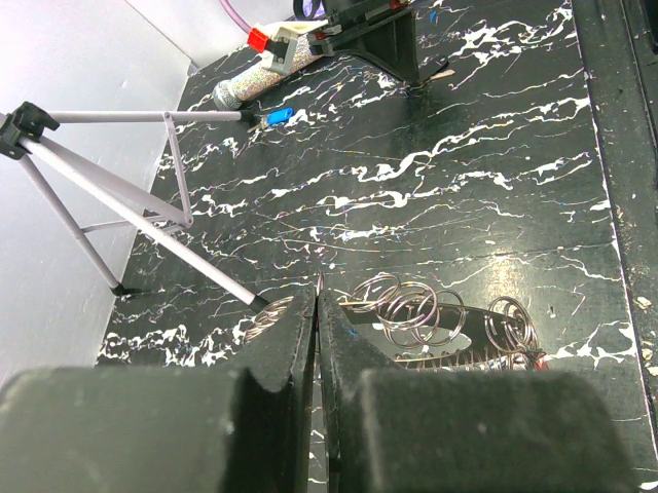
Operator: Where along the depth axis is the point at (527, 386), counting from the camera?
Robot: I'd say 33 millimetres.
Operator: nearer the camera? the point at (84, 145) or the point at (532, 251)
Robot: The point at (532, 251) is nearer.
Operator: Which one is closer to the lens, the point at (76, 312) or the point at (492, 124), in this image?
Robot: The point at (492, 124) is closer to the camera.
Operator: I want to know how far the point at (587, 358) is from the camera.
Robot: Estimated at 281 millimetres.
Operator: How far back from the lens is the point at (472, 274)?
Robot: Depth: 352 millimetres.
